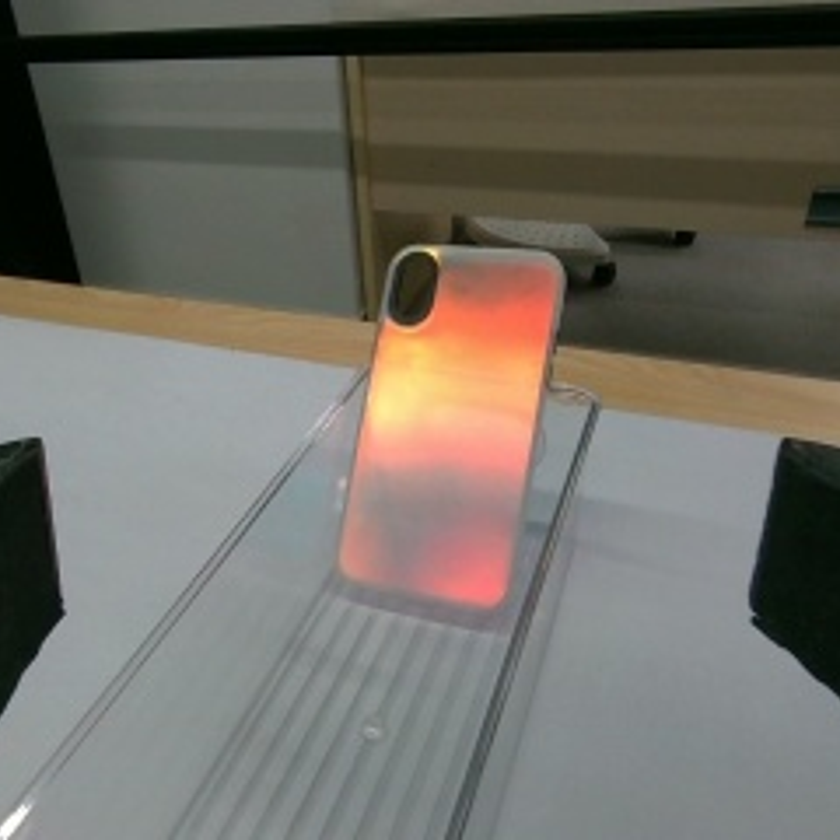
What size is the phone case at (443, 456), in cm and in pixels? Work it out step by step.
True span ≈ 14.1 cm
Opposite edges: (418, 596), (480, 251)
Span in pixels = √((480 − 418)² + (596 − 251)²) = 351 px
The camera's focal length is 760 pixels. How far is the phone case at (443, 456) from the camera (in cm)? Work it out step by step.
Depth = focal length × true span ÷ span in pixels = 760 × 14.1 ÷ 351 = 30.5 cm
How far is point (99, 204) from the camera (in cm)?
180.2
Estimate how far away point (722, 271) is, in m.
1.920
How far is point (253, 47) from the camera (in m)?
1.125
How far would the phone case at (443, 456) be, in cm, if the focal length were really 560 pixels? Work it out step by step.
Depth = focal length × true span ÷ span in pixels = 560 × 14.1 ÷ 351 = 22.5 cm
